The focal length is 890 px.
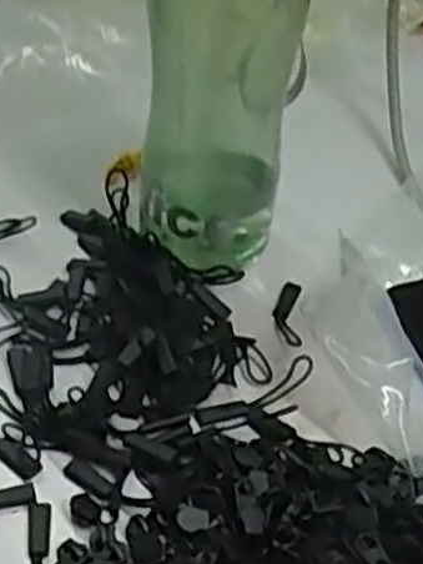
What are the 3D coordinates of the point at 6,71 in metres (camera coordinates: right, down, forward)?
(-0.128, -0.130, 0.567)

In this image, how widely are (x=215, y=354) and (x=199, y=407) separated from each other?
1.21 inches

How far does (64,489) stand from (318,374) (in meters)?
0.13

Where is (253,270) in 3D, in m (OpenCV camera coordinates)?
(0.023, -0.006, 0.479)

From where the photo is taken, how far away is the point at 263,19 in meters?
0.44

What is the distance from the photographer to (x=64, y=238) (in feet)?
1.58

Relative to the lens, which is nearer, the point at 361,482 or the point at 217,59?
the point at 361,482

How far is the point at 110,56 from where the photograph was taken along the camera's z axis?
602 mm

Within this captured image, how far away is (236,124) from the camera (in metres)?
0.48

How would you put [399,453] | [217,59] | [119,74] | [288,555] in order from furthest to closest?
[119,74] > [217,59] > [399,453] > [288,555]

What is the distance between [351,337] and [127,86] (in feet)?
0.90

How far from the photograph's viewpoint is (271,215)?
1.603 feet

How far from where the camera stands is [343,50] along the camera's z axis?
648 mm

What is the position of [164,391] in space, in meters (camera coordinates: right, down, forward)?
(-0.021, 0.050, 0.400)

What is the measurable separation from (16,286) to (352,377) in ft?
0.58

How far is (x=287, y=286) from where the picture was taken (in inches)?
18.67

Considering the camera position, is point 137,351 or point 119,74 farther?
point 119,74

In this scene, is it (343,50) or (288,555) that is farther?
(343,50)

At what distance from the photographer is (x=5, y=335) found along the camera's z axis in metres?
0.43

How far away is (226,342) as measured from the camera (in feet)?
1.44

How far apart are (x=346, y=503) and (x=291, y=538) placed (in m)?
0.03

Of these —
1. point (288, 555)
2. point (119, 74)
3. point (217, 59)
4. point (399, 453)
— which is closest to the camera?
point (288, 555)

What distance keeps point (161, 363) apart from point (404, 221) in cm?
18.1
